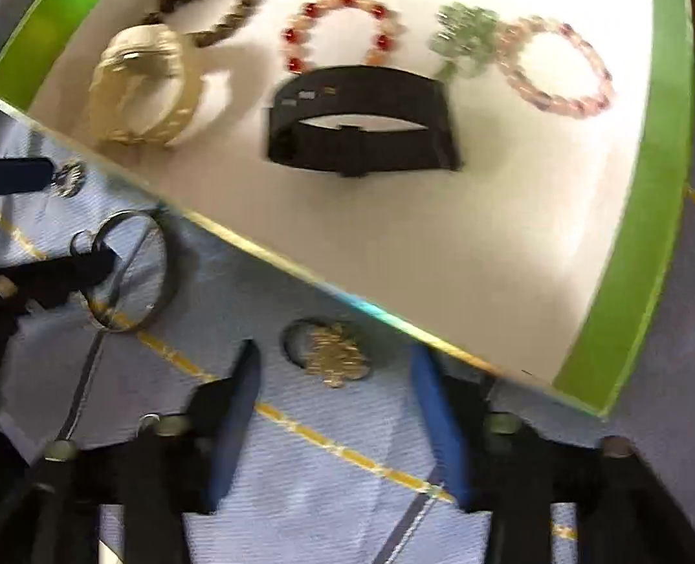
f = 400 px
Q1. Need the farther of pixel (351, 106) and pixel (215, 10) from the camera.
A1. pixel (215, 10)

Q2. Can you tell me whether pixel (197, 431) or pixel (121, 198) is closer to the camera?
A2. pixel (197, 431)

Q3. I want to know how far pixel (345, 550) is from the camera.
A3. 13.5 centimeters

Q4. Estimate the distance from the camera to pixel (361, 49).
A4. 15.2 centimeters

Q5. How far away from the viewer does pixel (54, 57) sit?
A5. 14.1 centimeters

